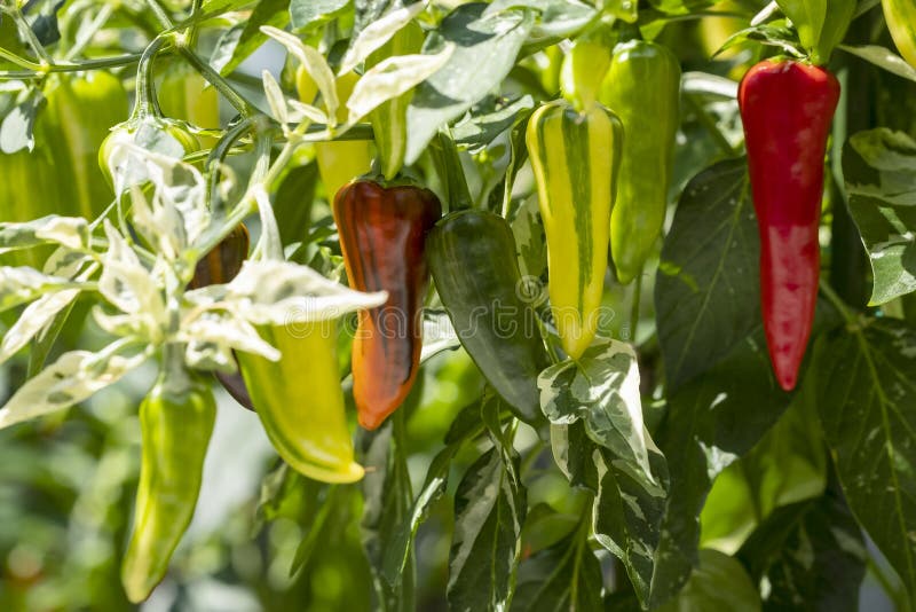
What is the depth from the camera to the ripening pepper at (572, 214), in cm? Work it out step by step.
Edges: (597, 103), (572, 358)
True span across the line of sight ≈ 5.3 cm
Span in the image = √((597 - 572)² + (358 - 103)²) = 256 px
Focal length ≈ 4240 px
Depth = focal length · true span / span in the image = 4240 · 5.3 / 256 = 87.8 cm
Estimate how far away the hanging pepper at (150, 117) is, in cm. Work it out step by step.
Edges: (153, 39), (192, 153)
True span across the line of sight ≈ 2.5 cm
Span in the image = √((192 - 153)² + (153 - 39)²) = 120 px
Depth = focal length · true span / span in the image = 4240 · 2.5 / 120 = 88.3 cm
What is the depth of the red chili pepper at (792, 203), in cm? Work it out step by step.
Edges: (788, 59), (788, 390)
True span across the line of sight ≈ 7.1 cm
Span in the image = 390 - 59 = 331 px
Depth = focal length · true span / span in the image = 4240 · 7.1 / 331 = 90.9 cm
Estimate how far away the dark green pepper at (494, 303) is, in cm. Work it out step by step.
Edges: (469, 209), (526, 422)
True span across the line of sight ≈ 4.6 cm
Span in the image = √((526 - 469)² + (422 - 209)²) = 220 px
Depth = focal length · true span / span in the image = 4240 · 4.6 / 220 = 88.7 cm
